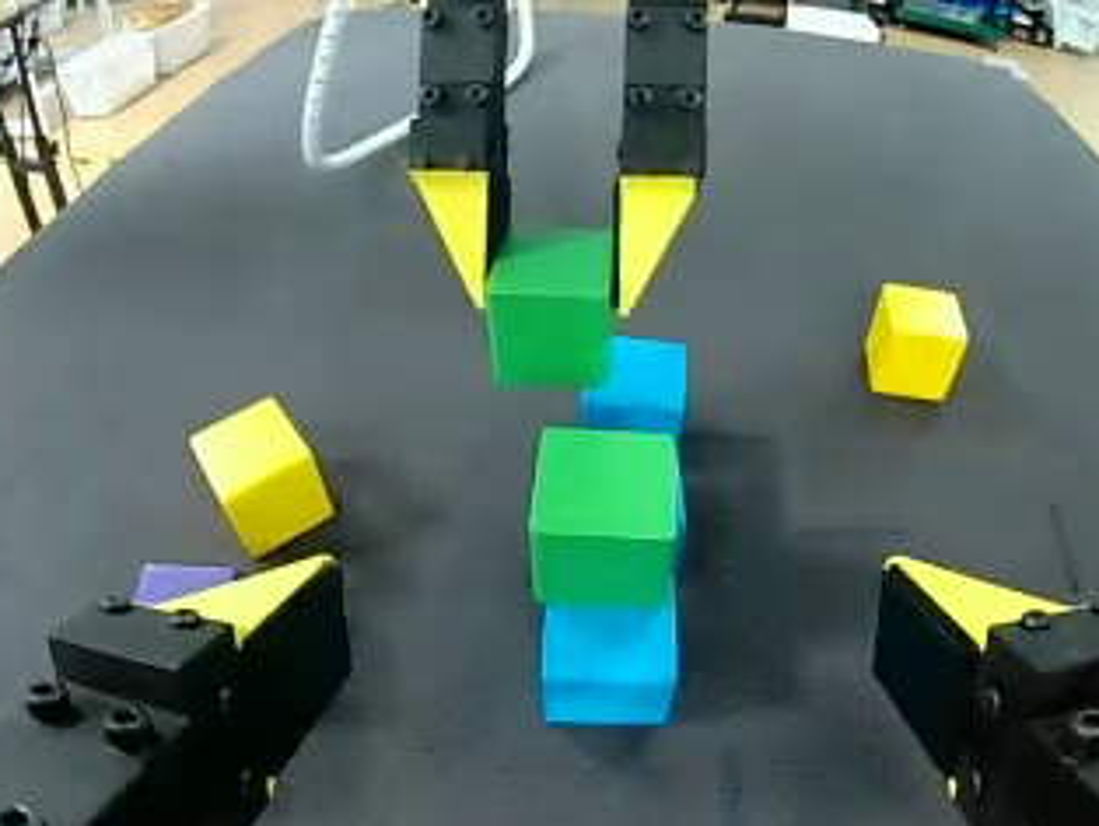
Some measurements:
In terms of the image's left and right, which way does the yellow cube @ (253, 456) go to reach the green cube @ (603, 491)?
Right
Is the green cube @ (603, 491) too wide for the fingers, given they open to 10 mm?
Yes
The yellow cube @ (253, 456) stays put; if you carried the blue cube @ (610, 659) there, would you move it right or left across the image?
Left
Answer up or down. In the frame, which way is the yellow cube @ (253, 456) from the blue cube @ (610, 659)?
Up
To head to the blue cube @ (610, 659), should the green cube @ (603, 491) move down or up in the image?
Down
